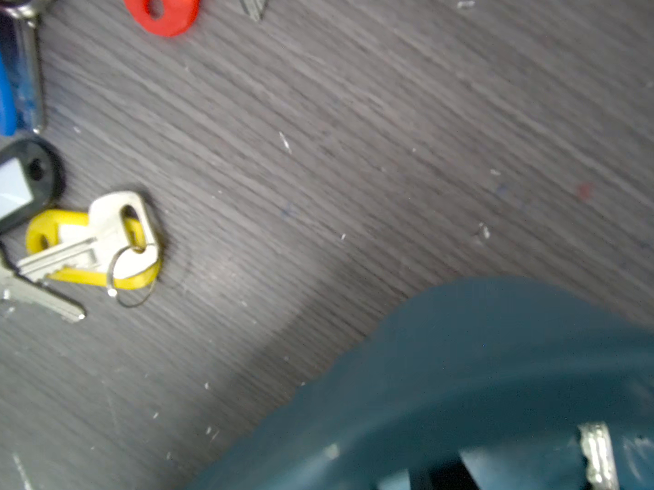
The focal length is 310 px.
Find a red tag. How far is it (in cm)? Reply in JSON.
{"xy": [163, 10], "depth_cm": 8.3}
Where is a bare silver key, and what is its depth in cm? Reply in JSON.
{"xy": [86, 252], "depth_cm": 9.8}
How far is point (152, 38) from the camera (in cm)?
8.6
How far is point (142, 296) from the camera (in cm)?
10.3
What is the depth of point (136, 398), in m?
0.112
